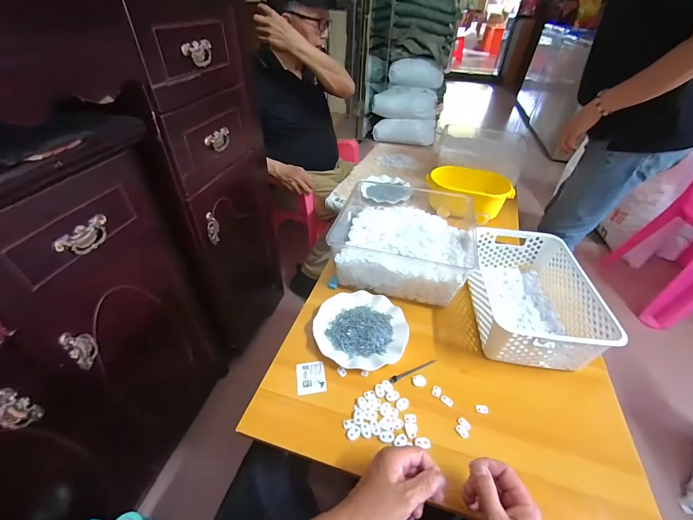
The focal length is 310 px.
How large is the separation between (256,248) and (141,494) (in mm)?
693

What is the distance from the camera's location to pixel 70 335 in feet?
1.72

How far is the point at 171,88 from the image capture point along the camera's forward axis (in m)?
0.57

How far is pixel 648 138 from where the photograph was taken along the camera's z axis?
75.3 centimetres

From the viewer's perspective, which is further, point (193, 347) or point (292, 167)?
point (292, 167)

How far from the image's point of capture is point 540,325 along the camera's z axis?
0.62 m

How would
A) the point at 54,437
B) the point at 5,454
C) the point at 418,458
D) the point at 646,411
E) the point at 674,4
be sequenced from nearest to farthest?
the point at 418,458 → the point at 5,454 → the point at 54,437 → the point at 674,4 → the point at 646,411

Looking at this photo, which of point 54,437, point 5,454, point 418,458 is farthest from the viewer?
point 54,437

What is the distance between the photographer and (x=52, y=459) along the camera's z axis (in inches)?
20.79

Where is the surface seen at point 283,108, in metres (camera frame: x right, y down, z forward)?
(-0.238, -0.566, 1.162)

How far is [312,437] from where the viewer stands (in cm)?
48.2

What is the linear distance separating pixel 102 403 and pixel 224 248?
437 mm

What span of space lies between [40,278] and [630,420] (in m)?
1.59

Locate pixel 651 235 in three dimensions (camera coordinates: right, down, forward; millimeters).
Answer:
(1389, -110, 1414)

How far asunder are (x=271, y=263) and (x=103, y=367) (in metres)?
0.63

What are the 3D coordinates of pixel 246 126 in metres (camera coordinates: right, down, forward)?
(-0.270, -0.363, 0.841)

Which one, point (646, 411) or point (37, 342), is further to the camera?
point (646, 411)

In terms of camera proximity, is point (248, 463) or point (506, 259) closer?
point (248, 463)

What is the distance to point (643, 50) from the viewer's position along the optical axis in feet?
2.25

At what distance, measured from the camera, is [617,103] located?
29.01 inches

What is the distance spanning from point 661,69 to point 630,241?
1.12 m

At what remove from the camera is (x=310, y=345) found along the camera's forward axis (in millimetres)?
601

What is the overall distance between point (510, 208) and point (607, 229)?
1.15 metres
